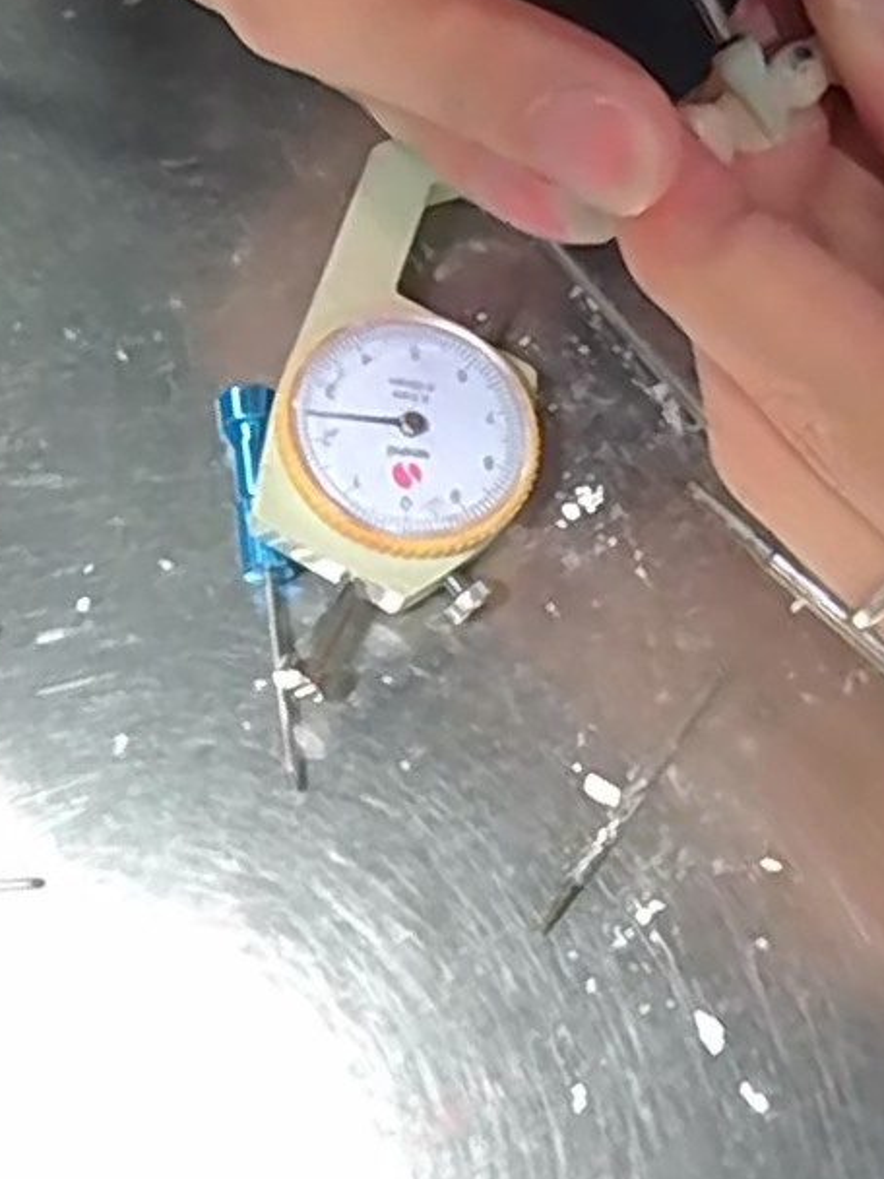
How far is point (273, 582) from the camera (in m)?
0.173
